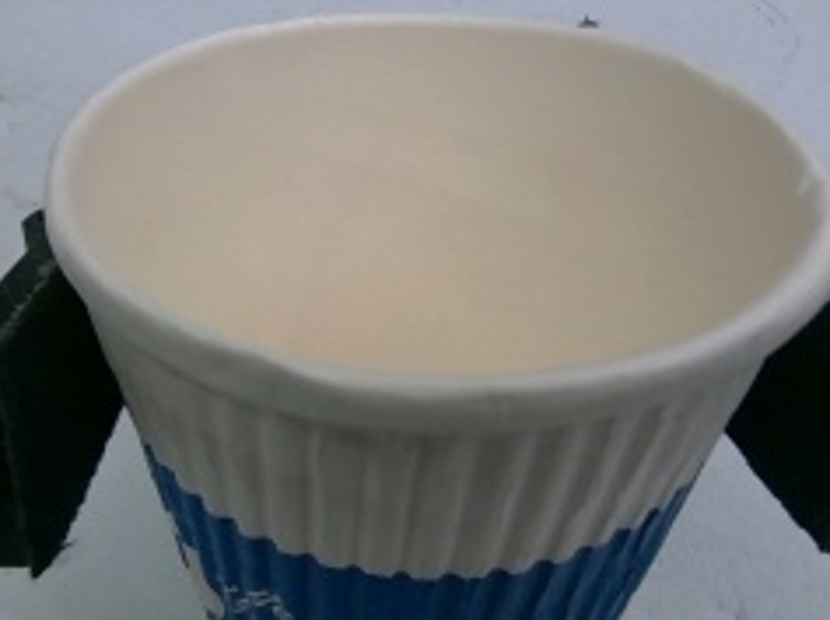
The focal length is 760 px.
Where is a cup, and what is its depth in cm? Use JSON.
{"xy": [400, 457], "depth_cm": 5.8}
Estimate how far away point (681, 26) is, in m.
0.269
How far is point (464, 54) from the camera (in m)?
0.112
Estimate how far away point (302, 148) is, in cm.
11.4
